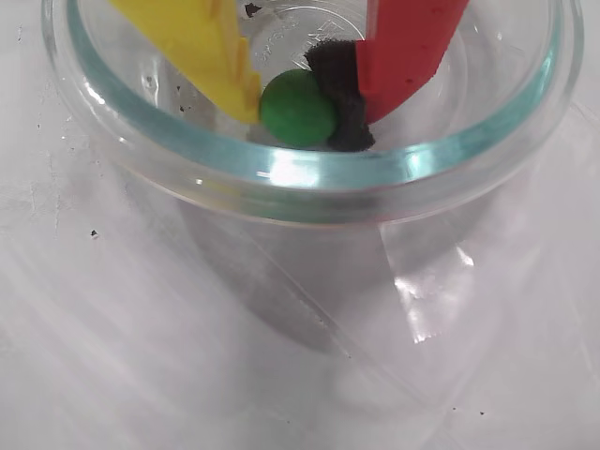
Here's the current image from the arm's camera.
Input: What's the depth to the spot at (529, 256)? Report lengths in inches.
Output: 4.3 in
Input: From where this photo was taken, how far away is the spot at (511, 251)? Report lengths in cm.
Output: 11.1 cm
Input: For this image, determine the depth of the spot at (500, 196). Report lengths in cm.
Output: 11.3 cm
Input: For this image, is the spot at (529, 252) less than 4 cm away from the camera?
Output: no
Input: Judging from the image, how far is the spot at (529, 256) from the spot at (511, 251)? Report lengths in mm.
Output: 8 mm
